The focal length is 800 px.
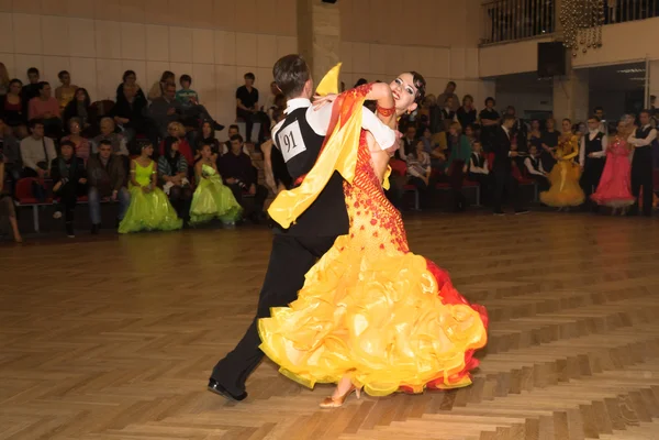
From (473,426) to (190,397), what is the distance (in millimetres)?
1120

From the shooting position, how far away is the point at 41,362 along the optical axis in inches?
145

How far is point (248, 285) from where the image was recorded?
18.3 feet

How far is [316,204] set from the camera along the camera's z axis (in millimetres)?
2910

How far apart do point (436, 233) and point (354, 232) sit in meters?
5.75

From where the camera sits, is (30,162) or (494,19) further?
(494,19)

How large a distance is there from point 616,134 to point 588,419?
8.96 meters

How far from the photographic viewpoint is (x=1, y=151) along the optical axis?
9.05m

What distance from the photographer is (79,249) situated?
775 cm

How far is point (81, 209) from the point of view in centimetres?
973

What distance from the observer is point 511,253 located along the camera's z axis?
7.04m

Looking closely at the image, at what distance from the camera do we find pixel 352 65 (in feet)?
48.2

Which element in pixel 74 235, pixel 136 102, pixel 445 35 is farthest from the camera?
pixel 445 35

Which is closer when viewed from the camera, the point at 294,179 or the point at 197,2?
the point at 294,179

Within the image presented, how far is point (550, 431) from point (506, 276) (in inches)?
125

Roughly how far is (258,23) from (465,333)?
37.1 ft

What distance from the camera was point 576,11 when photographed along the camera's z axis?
39.1ft

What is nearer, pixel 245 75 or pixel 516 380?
pixel 516 380

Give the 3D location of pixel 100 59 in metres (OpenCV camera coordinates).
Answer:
(-3.51, -2.45, 12.21)

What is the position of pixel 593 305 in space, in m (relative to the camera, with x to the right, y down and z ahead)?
(1.60, 0.52, 4.82)

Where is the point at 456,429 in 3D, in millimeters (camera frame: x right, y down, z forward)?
(442, 729, 2773)

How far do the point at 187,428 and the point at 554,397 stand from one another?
1.40m

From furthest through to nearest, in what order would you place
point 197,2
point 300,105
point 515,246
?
point 197,2 → point 515,246 → point 300,105
